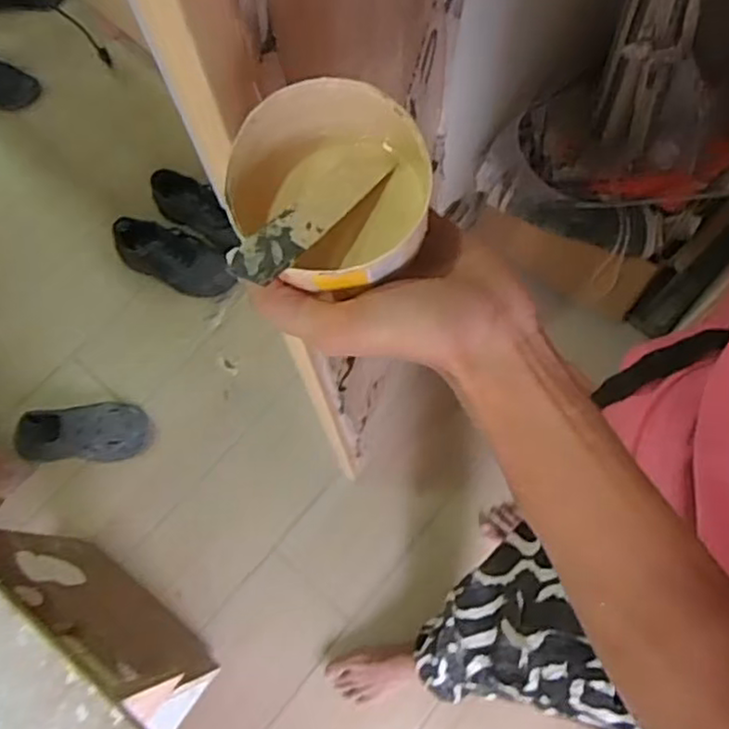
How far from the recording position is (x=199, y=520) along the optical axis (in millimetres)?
1302

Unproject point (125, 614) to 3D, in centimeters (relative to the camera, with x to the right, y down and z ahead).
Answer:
(-38.2, 39.7, 110.4)

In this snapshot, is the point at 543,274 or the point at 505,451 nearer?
the point at 505,451

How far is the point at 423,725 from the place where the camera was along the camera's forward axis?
3.886 feet

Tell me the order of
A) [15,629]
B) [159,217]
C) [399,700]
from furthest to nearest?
[159,217], [399,700], [15,629]

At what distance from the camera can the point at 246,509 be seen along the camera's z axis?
1.313 metres

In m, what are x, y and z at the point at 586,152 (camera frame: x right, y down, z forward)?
(0.391, -0.375, 1.185)

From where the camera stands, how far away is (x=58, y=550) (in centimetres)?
112.3

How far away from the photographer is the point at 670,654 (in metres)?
0.285

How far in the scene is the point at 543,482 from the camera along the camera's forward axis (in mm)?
297

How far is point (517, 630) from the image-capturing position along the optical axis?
667 millimetres

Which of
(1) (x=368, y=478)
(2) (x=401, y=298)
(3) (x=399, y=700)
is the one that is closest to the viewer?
(2) (x=401, y=298)

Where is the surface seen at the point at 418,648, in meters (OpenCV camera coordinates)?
(0.087, 0.453, 1.109)

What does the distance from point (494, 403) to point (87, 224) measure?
58.49 inches

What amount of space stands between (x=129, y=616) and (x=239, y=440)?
1.235ft

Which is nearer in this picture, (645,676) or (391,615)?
(645,676)

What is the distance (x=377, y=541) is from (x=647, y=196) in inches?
30.07

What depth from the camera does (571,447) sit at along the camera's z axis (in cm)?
29.7

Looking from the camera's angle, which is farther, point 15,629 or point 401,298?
point 15,629

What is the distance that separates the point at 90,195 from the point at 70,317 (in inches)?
12.16

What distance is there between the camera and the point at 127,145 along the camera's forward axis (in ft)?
5.108

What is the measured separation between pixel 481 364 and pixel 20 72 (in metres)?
1.758

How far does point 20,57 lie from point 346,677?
5.182 feet
